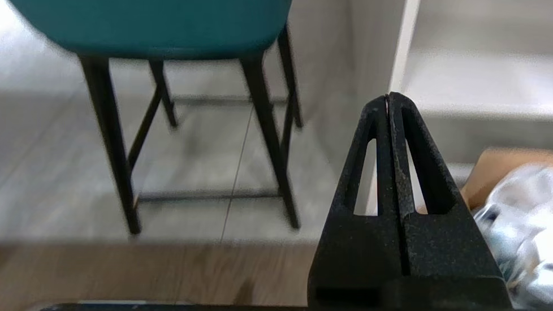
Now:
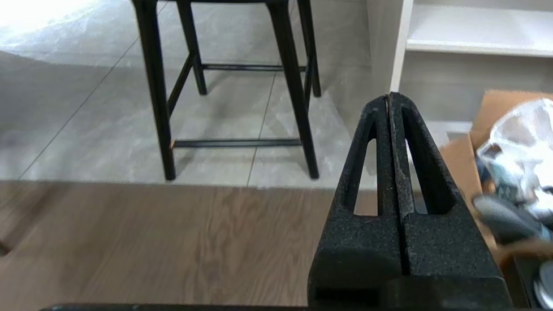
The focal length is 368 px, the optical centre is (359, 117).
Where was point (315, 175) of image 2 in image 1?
[296, 225]
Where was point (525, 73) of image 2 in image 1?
hidden
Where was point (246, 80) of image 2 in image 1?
[222, 109]
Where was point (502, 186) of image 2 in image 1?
[500, 260]
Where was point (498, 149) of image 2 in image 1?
[496, 215]
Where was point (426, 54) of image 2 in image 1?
hidden
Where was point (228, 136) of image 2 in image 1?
[200, 180]
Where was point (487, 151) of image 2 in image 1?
[484, 218]
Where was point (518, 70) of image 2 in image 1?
hidden
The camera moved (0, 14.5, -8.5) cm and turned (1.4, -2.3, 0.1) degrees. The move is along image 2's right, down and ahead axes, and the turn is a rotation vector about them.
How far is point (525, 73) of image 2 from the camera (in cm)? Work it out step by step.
Match in image 1: hidden, so can't triangulate
Depth by eye ≈ 123.8 cm
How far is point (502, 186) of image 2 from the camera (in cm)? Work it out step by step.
Match in image 1: (500, 260)
Lens distortion: small
Without the rotation = (500, 260) rotated by (-1.4, 2.3, -0.1) degrees = (519, 273)
Shift in y = 273 - 186 = 87 px
Pixels from centre = 273 - 117 = 156 px
Depth = (focal length · move down - pixels from centre · move ahead) / shift = (368 · 14.5 - 156 · (-8.5)) / 87 = (5336 - (-1326)) / 87 = 6662 / 87 = 76.6 cm
